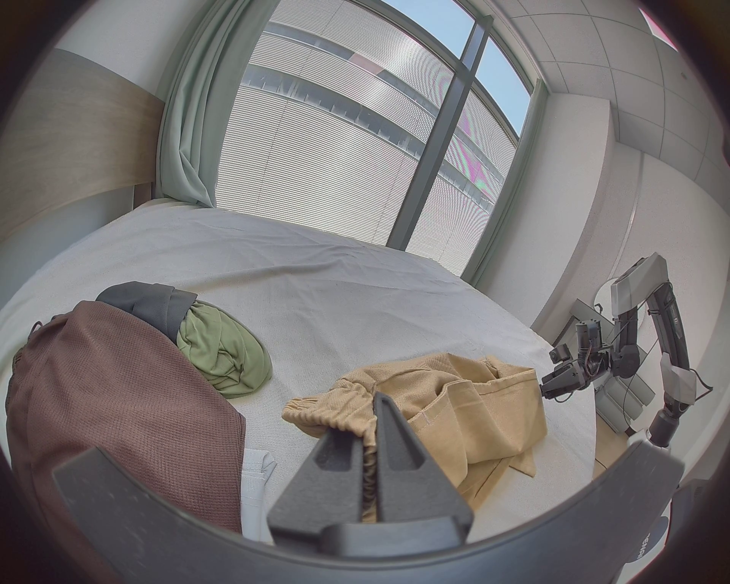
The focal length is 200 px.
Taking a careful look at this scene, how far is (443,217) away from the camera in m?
1.551

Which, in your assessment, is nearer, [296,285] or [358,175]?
[296,285]

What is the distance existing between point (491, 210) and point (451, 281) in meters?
1.215

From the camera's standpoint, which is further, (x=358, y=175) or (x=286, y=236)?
(x=358, y=175)

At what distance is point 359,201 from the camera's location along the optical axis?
1.249m

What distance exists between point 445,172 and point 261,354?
169.1 cm

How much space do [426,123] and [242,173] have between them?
51.08 inches

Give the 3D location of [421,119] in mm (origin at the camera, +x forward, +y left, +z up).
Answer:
(1106, -410, 1251)

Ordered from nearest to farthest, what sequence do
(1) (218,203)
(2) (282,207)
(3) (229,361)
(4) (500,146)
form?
(3) (229,361) < (1) (218,203) < (2) (282,207) < (4) (500,146)

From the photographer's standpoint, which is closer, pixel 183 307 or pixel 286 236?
pixel 183 307

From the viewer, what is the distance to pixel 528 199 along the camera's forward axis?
1.517 meters

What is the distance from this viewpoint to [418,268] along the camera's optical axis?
43.41 inches

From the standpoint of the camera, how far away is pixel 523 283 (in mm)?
1601

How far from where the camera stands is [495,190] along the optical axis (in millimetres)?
1658

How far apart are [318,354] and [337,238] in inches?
34.44

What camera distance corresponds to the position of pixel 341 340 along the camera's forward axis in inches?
13.21

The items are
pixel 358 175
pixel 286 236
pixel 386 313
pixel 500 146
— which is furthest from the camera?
pixel 500 146

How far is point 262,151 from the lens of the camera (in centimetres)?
81.7

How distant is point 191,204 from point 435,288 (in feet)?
3.975

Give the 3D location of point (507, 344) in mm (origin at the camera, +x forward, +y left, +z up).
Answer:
(575, -494, -177)

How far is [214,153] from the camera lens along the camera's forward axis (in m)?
0.650

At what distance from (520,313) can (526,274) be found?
38.3cm

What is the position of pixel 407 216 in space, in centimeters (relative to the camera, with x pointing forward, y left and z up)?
(141.4, -32.8, 57.8)
